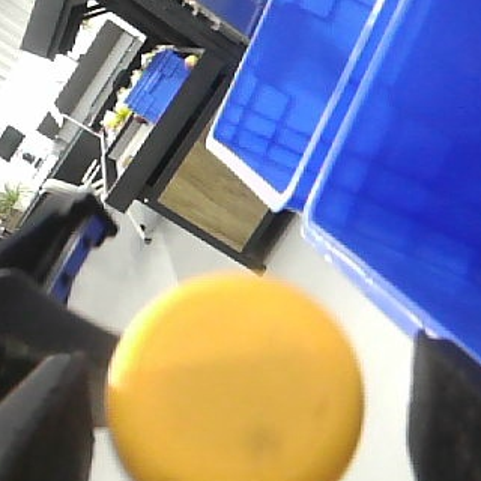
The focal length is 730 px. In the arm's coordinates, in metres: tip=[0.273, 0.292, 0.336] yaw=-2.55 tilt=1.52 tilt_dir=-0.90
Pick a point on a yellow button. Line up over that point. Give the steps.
Yellow button: pixel (236, 387)
Where the gripper would land: (248, 399)
Offset right in the picture ≈ 0.006 m
Offset up in the picture ≈ -0.008 m
Picture right, in the arm's axes = (cos(yaw), sin(yaw)) = (cos(-2.55), sin(-2.55)) = (-0.830, -0.558)
Picture up, in the arm's axes = (-sin(yaw), cos(yaw)) = (0.558, -0.830)
Move = offset right × picture right + offset up × picture up = 0.006 × (-0.830, -0.558) + (-0.008) × (0.558, -0.830) = (-0.009, 0.003) m
Target = tip + move = (0.273, 0.292) + (-0.009, 0.003) = (0.264, 0.295) m
Distance to move = √((-0.009)² + 0.003²) = 0.009 m
Already lined up (within 0.02 m)? 0.009 < 0.02, so yes
